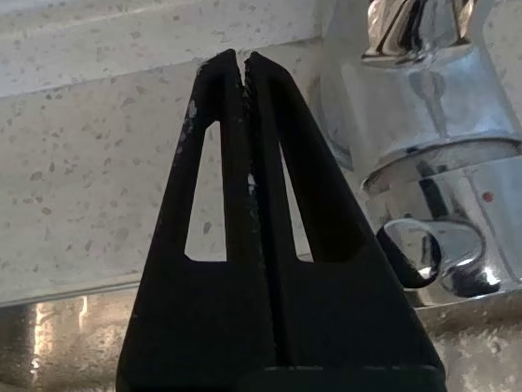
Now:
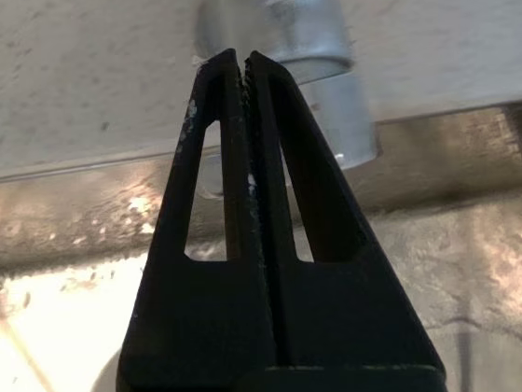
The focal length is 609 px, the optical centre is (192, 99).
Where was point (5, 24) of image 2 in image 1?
[93, 113]
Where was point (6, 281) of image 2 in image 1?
out of view
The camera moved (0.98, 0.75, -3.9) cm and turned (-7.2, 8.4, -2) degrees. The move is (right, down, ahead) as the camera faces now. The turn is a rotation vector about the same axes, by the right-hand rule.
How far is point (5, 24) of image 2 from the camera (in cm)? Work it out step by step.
Match in image 1: (93, 113)
Lens distortion: small
With the camera's turn undone = (93, 113) rotated by (7.2, -8.4, 2) degrees = (-2, 30)
Disparity in x = -2 − 5 = -7 px, too small to triangulate
Depth ≈ 30.4 cm
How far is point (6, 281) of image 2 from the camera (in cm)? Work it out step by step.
Match in image 1: out of view, so can't triangulate
Depth ≈ 46.1 cm
